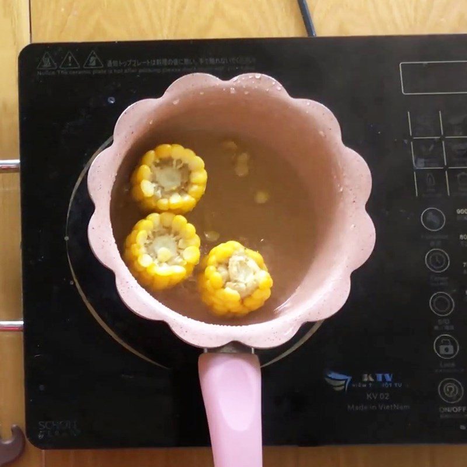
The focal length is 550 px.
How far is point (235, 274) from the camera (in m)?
0.486
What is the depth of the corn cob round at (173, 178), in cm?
50.6
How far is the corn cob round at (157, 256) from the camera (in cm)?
48.8
